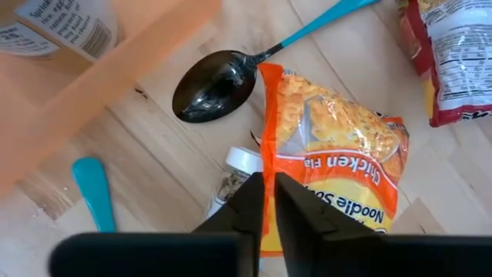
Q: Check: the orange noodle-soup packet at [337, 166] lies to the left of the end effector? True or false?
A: false
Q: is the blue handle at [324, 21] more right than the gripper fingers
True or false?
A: true
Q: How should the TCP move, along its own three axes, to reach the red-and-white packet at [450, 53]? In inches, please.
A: right: 5.0 inches, up: 2.0 inches and forward: 3.2 inches
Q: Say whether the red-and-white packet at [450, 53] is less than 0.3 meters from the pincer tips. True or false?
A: true
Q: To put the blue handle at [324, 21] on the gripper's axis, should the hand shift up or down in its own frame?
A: up
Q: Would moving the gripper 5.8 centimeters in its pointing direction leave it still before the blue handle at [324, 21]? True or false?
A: true
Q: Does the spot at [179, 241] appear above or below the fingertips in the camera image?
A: below
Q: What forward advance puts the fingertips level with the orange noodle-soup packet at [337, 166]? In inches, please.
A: about 1.4 inches
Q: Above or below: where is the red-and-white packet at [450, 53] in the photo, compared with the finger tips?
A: above
